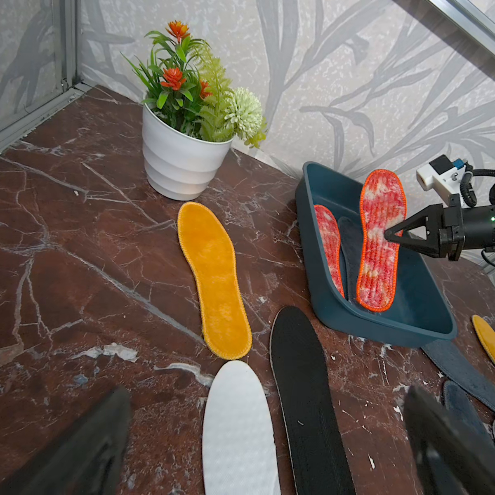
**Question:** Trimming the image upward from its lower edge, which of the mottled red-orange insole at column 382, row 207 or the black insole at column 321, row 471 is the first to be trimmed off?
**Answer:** The black insole.

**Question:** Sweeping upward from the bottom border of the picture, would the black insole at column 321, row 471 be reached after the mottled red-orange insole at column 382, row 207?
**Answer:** No.

